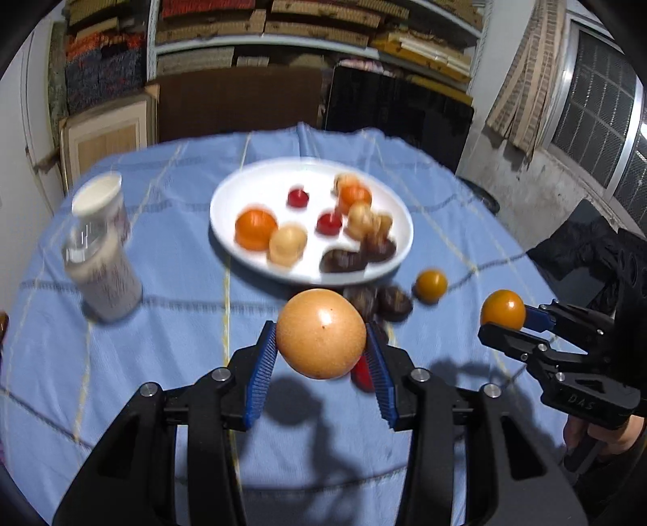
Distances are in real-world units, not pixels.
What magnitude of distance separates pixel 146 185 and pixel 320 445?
0.456 meters

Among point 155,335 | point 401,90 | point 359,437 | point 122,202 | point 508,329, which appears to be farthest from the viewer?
point 401,90

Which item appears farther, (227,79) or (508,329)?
(227,79)

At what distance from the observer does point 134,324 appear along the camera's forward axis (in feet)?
0.625

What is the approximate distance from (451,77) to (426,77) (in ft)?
0.547

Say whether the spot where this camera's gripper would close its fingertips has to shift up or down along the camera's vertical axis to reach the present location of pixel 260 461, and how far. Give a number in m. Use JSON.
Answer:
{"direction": "down", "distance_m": 0.111}

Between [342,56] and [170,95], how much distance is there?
917 millimetres

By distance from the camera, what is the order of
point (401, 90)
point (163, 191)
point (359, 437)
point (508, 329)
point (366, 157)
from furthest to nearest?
point (401, 90), point (366, 157), point (163, 191), point (359, 437), point (508, 329)

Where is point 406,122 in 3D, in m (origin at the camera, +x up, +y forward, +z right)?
(0.815, 1.174, 0.487)

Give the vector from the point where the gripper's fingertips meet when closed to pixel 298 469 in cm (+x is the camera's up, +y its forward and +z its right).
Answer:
(-11.7, 1.0, -1.6)

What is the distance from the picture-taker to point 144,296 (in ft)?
0.696

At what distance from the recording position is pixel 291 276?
0.709 feet

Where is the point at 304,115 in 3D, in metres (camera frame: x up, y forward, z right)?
(0.783, 1.118, -0.081)

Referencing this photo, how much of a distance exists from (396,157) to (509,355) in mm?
549

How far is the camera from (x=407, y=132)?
1217 millimetres

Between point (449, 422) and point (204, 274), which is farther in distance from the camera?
point (204, 274)

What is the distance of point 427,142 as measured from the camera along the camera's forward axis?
50.87 inches

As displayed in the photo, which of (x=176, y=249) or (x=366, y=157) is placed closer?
(x=176, y=249)

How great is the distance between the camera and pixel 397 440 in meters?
0.163

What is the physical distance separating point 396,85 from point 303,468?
1.452 m

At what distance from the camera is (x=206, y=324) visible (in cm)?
20.9

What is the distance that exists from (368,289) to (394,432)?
0.137 meters

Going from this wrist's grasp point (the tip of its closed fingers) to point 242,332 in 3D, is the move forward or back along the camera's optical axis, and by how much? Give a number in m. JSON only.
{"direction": "forward", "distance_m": 0.081}

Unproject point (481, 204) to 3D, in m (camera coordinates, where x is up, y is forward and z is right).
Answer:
(0.134, 0.444, 0.349)

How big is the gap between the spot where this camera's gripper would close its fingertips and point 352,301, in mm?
101

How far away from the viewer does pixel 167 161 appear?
0.408 m

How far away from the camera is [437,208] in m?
0.415
